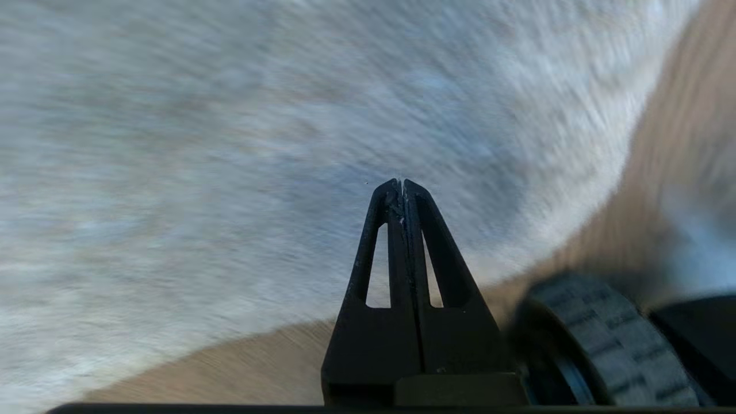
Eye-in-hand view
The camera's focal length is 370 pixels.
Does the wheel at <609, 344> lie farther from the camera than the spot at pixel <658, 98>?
yep

